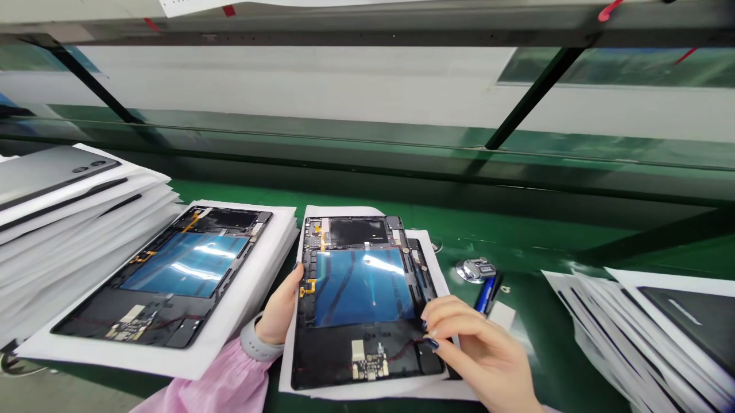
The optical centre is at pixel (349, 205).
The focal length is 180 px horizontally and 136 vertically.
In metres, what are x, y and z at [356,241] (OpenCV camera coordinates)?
(0.010, 0.072, 0.267)

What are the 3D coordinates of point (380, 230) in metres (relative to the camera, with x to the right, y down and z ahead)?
(0.049, 0.054, 0.281)

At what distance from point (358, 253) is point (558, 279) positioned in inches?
14.85

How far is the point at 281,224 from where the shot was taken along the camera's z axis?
0.32 meters

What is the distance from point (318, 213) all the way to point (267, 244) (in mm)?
104

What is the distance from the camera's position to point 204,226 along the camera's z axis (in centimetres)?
31.6

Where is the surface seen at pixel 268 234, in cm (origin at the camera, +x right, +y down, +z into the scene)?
(-13.8, 6.7, 30.3)

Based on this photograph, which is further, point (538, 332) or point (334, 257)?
point (538, 332)

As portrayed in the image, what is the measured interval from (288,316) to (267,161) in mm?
711

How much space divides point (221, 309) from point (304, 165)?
1.991ft

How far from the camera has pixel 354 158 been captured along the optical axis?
0.78 metres

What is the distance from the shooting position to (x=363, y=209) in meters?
0.31

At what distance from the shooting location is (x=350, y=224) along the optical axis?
283 millimetres

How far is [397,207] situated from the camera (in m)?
0.51

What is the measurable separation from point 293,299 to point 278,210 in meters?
0.20

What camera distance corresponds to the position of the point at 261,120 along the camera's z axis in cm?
131.0

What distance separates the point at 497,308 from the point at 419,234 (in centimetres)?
19.5

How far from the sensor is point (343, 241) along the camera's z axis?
0.27 m

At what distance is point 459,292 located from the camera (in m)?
0.33
